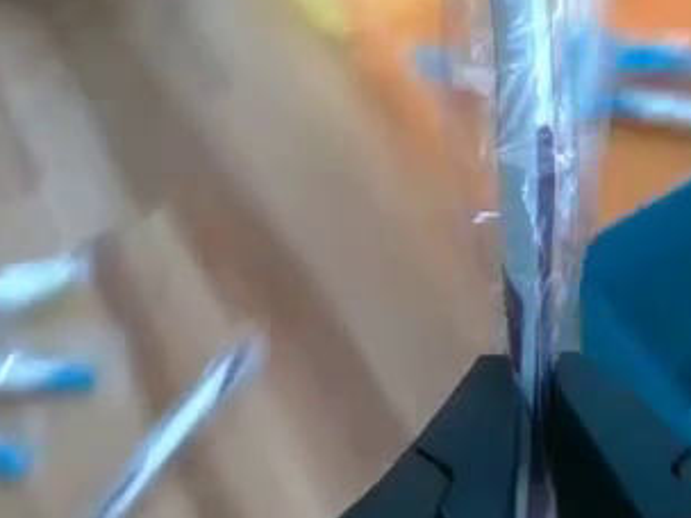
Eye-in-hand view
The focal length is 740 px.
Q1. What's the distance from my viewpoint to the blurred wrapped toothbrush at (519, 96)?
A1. about 10 centimeters

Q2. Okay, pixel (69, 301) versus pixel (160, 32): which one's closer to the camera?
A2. pixel (69, 301)

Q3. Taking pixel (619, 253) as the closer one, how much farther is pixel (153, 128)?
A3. about 11 centimeters

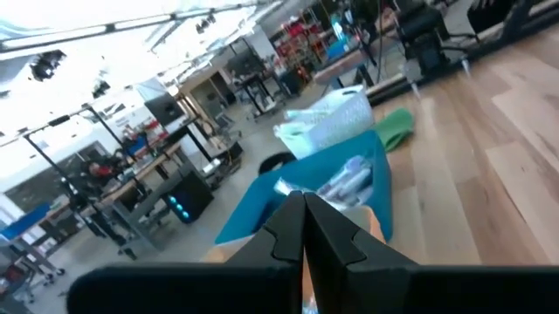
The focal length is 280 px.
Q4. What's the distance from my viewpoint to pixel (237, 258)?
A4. about 6 centimeters

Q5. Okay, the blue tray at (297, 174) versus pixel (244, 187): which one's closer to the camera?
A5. the blue tray at (297, 174)

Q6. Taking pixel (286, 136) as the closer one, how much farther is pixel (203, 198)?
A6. about 318 centimeters

